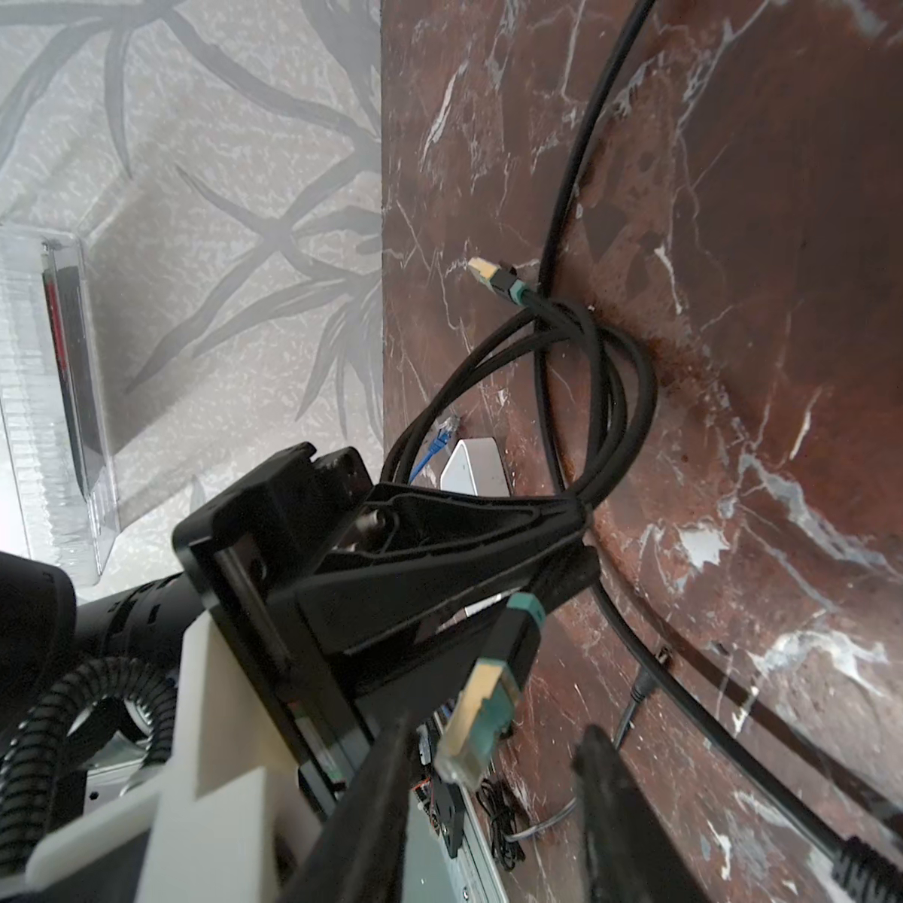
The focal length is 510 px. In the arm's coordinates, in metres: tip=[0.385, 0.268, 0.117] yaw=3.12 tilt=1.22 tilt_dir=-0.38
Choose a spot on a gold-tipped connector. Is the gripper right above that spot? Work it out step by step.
Gold-tipped connector: at (481, 704)
Spot straight below the gripper: (479, 746)
Gap right in the image ≈ -0.019 m
Gap up in the image ≈ -0.005 m (measured in the arm's xy plane; from this camera angle, the point appears above the landing spot)
Image right, in the arm's axes = (cos(yaw), sin(yaw)) = (cos(3.12), sin(3.12)) = (-1.000, 0.022)
Image up, in the arm's axes = (-sin(yaw), cos(yaw)) = (-0.022, -1.000)
Move = gap right × image right + gap up × image up = -0.019 × (-1.000, 0.022) + (-0.005) × (-0.022, -1.000) = (0.019, 0.005) m
Target = tip + move = (0.385, 0.268) + (0.019, 0.005) = (0.404, 0.273) m
Distance to move = √(0.019² + 0.005²) = 0.01965 m
Lined up (within 0.02 m)? 0.01965 < 0.02, so yes
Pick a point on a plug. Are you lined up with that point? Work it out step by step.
Plug: at (643, 682)
Spot straight below the gripper: (479, 746)
Gap right in the image ≈ -0.074 m (measured in the arm's xy plane; from this camera angle, the point appears right of the landing spot)
Gap up in the image ≈ -0.050 m (measured in the arm's xy plane; from this camera angle, the point appears above the landing spot)
Image right, in the arm's axes = (cos(yaw), sin(yaw)) = (cos(3.12), sin(3.12)) = (-1.000, 0.022)
Image up, in the arm's axes = (-sin(yaw), cos(yaw)) = (-0.022, -1.000)
Move = gap right × image right + gap up × image up = -0.074 × (-1.000, 0.022) + (-0.050) × (-0.022, -1.000) = (0.075, 0.048) m
Target = tip + move = (0.385, 0.268) + (0.075, 0.048) = (0.460, 0.316) m
Distance to move = √(0.075² + 0.048²) = 0.089 m
Lined up (within 0.02 m)? 0.089 ≥ 0.02, so no
